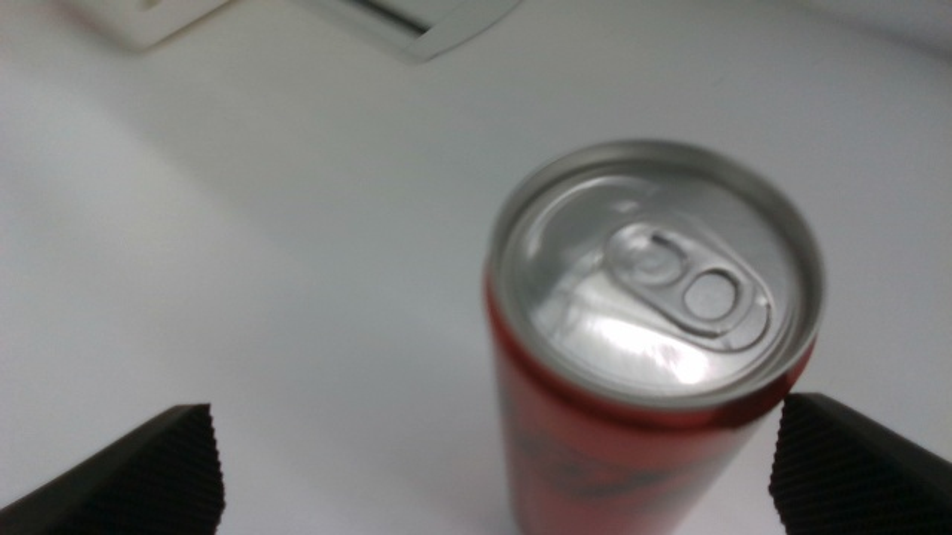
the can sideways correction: 0.034 meters right
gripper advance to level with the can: 0.034 meters
